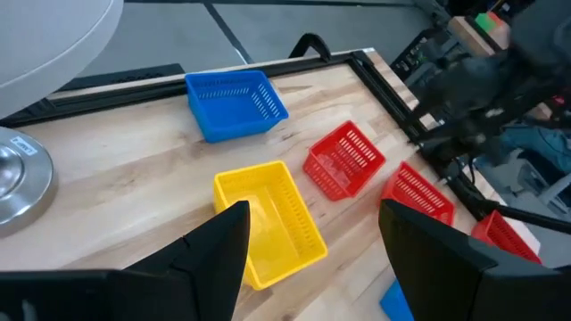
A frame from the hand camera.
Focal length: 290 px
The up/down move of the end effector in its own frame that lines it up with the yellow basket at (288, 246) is 21.3 cm down.
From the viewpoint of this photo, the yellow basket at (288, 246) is 43.9 cm away.
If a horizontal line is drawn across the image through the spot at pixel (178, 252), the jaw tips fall above it.
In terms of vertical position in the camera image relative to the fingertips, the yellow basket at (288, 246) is further down.
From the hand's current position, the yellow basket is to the left.
